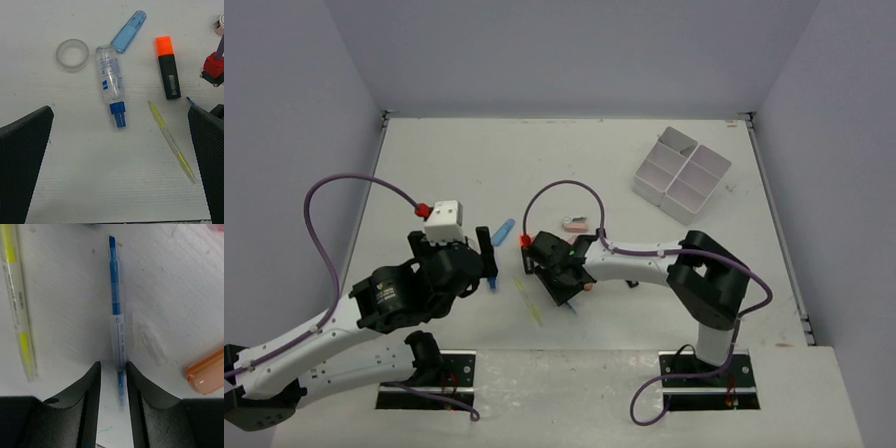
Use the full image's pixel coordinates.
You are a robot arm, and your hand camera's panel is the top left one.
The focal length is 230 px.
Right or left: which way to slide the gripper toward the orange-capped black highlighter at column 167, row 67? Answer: Right.
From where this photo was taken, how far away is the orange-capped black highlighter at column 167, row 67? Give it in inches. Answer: 14.5 inches.
